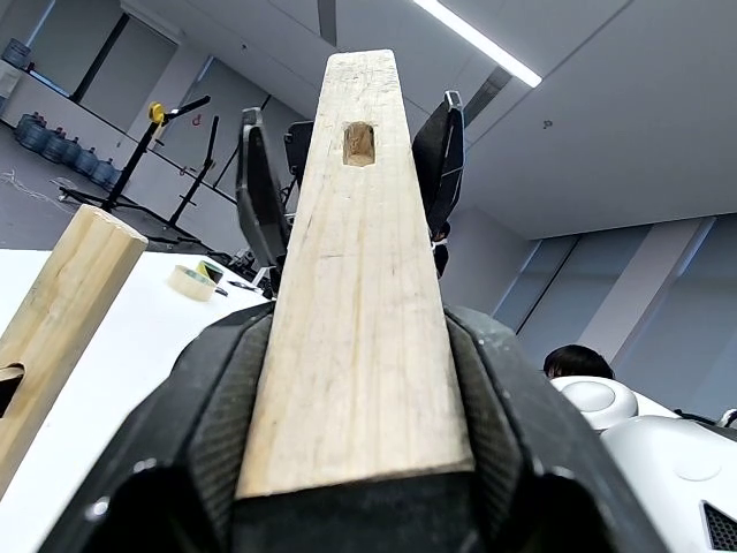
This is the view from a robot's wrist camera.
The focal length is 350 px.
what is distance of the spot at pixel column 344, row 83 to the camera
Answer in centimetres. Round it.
16 cm
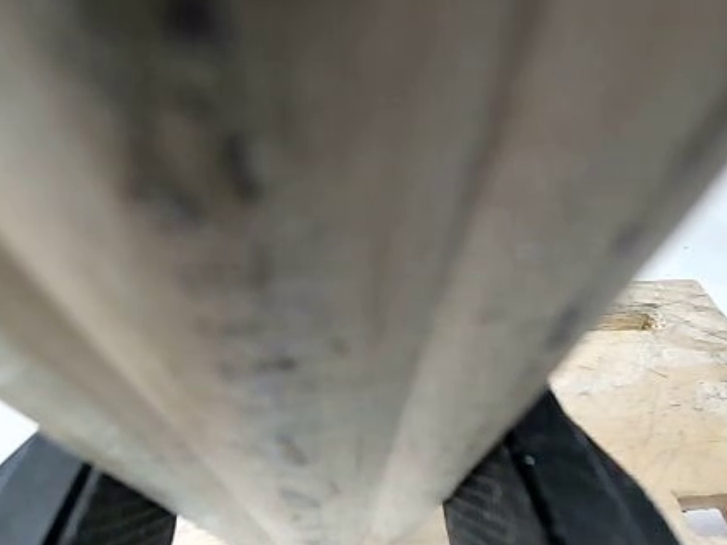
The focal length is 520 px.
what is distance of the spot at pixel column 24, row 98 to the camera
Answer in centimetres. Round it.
3 cm
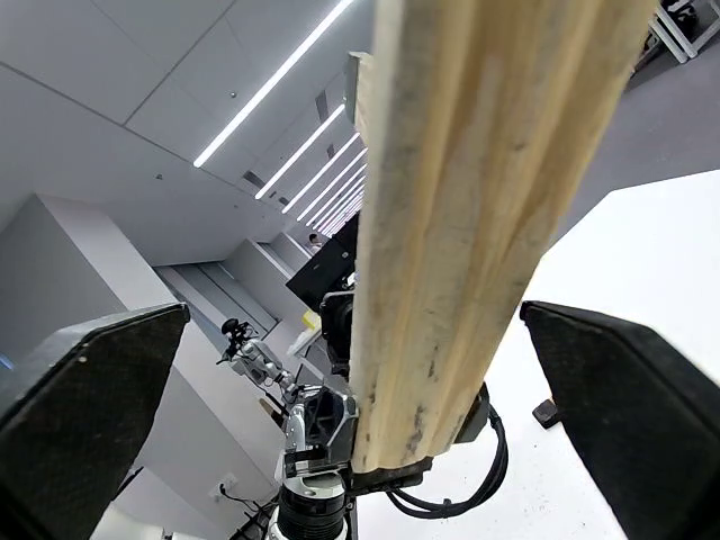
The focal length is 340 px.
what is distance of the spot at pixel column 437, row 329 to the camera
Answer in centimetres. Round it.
9 cm
